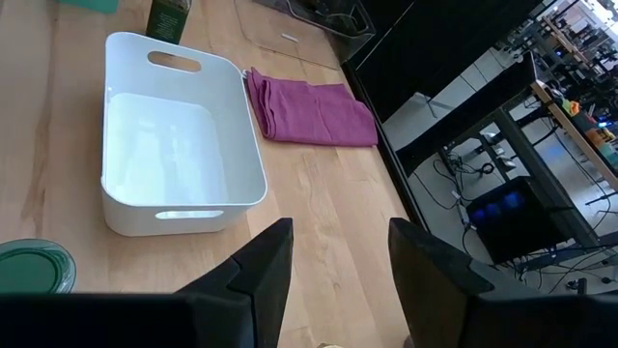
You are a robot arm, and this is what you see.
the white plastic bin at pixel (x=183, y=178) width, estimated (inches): 6
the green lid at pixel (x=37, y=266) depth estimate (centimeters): 16
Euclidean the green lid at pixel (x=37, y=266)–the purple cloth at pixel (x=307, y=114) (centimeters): 41
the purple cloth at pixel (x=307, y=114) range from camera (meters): 0.52
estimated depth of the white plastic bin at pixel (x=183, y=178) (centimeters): 35
